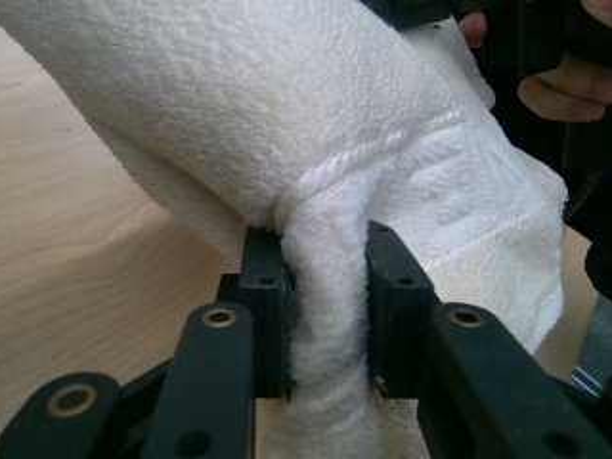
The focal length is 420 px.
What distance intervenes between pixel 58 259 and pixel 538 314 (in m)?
0.217

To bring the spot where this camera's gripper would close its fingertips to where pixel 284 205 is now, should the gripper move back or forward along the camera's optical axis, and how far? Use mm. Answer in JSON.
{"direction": "back", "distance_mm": 25}

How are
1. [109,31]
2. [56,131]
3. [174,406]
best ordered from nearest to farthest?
[174,406], [109,31], [56,131]

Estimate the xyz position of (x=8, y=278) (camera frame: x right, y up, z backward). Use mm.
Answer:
(-148, -24, -194)

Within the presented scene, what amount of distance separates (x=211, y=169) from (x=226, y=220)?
0.020 m

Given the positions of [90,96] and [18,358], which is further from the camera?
[18,358]

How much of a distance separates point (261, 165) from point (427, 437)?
60 millimetres

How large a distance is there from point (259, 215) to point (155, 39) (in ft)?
0.134

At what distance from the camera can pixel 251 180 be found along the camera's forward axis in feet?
0.286

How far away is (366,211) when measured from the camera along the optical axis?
9.9 centimetres

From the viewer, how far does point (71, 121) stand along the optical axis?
282mm

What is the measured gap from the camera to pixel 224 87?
8.1 cm

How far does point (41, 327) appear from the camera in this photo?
0.185 metres

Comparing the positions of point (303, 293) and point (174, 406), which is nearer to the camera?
point (174, 406)

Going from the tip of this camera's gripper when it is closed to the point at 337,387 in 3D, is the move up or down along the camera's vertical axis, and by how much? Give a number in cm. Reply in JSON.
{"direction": "down", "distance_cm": 2.4}

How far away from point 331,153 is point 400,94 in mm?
30

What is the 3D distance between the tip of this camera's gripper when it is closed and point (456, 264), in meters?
0.041

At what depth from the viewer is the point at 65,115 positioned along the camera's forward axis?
284mm

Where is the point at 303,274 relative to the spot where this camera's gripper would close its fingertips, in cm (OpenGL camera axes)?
(-0.1, -0.2, 2.8)

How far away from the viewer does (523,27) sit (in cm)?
16.8

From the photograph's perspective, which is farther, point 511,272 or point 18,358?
point 18,358

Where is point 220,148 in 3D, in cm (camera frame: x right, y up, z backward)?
(-1.8, 1.7, -8.4)

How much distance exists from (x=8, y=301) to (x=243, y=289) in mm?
174

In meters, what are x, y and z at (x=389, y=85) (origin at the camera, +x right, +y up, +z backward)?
(0.020, 0.036, -0.104)

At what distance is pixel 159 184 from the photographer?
10.3cm

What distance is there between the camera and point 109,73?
0.254 feet

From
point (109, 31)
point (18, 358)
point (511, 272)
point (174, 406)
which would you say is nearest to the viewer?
point (174, 406)
